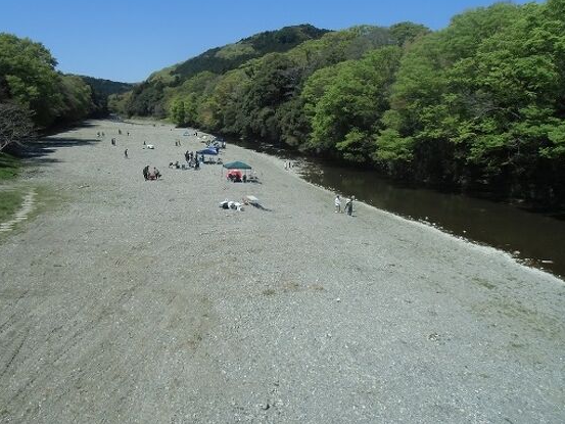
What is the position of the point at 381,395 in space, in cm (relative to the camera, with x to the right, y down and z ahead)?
(272, 507, 1187)

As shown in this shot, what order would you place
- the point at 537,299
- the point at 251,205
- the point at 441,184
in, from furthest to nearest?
the point at 441,184, the point at 251,205, the point at 537,299

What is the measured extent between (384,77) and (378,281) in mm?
37765

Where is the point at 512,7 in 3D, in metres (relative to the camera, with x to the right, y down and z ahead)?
(20.08, -17.89, 37.88)

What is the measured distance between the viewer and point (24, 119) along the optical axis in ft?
160

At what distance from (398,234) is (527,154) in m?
15.3

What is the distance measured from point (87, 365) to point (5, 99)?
55.1m

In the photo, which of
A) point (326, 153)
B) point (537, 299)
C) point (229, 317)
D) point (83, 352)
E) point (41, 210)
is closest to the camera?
point (83, 352)

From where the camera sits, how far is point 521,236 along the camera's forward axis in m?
28.3

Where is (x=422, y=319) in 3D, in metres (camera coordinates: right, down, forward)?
(5.24, 4.02, 16.19)

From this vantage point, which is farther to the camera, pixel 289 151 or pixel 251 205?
pixel 289 151

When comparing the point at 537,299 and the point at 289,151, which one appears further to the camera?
the point at 289,151

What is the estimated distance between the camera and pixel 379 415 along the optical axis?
11.2 metres

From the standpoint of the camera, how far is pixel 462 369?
13.2 meters

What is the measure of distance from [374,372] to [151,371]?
6.58 metres

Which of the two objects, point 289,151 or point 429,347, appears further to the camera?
point 289,151

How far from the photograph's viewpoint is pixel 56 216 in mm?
26292

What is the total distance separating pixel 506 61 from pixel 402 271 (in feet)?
70.7

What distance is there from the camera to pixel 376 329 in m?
15.2

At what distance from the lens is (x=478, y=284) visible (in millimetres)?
19955

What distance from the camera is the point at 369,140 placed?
51952 millimetres

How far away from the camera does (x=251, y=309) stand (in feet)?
53.1

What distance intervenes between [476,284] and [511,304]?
7.06 feet
